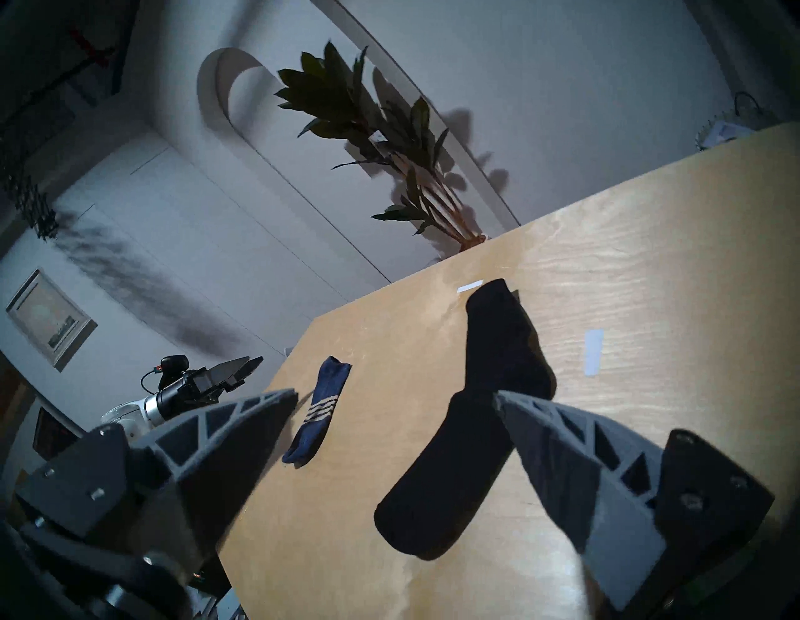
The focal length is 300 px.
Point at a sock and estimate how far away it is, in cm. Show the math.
Pixel: (332, 377)
Edges: (296, 463), (339, 362)
Apparent size = √((339 − 296)² + (463 − 362)²) = 110 px
True size ≈ 18.0 cm
Depth = focal length × true size / apparent size = 300 × 18.0 / 110 = 49.1 cm
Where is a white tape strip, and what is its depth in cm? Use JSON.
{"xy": [592, 343], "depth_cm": 23.9}
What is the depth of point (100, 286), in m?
1.734
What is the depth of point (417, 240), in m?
2.297
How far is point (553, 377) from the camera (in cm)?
24.5
